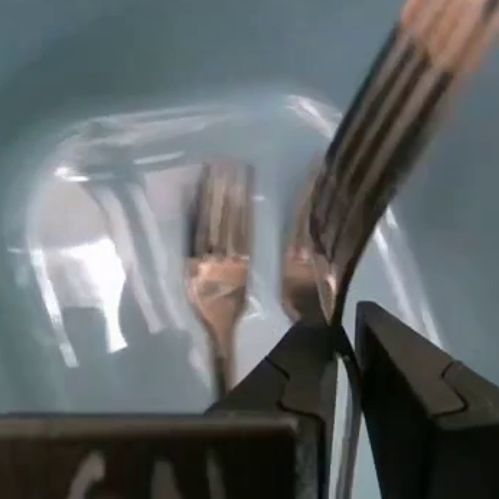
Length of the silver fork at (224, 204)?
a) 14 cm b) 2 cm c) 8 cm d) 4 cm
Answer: c
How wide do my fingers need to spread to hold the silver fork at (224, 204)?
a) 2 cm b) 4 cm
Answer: a
